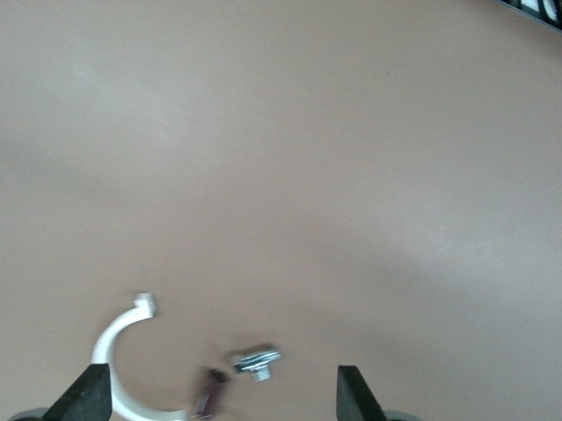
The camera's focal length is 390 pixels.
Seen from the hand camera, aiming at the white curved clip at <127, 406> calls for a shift down.
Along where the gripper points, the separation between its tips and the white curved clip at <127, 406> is 34 centimetres.
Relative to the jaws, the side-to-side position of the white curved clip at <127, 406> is 15 centimetres to the left.
